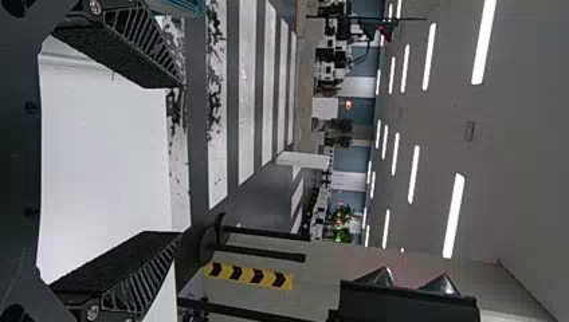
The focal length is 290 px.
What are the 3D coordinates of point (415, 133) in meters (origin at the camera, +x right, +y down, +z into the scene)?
(2.872, -0.577, 6.380)

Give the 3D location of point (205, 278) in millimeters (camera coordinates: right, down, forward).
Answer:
(-691, 1045, 2547)

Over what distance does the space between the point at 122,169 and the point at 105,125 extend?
0.084 metres

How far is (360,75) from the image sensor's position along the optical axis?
1271.5cm

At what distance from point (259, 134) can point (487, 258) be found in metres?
2.944

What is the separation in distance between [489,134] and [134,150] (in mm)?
3674

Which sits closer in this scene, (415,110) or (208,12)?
(208,12)

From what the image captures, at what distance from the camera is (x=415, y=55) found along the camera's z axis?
6.971 metres

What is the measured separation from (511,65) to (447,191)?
1965mm

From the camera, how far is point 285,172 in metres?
5.928

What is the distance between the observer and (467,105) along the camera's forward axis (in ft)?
12.449

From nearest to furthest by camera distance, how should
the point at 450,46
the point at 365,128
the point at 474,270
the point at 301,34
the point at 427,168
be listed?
the point at 474,270 → the point at 450,46 → the point at 427,168 → the point at 301,34 → the point at 365,128

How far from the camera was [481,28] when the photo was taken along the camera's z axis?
3488 mm

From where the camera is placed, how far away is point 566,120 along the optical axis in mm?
2103

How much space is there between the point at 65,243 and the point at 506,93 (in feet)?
11.952

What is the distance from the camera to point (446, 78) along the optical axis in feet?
15.405

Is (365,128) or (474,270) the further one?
(365,128)

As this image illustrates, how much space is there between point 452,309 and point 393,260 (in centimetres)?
128.2

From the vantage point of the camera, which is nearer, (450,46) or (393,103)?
(450,46)

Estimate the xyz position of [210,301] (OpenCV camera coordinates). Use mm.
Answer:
(-658, 1251, 2553)

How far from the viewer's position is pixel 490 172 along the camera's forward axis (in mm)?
3072

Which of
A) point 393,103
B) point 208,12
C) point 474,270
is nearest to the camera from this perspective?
point 208,12

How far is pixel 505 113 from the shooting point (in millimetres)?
2901
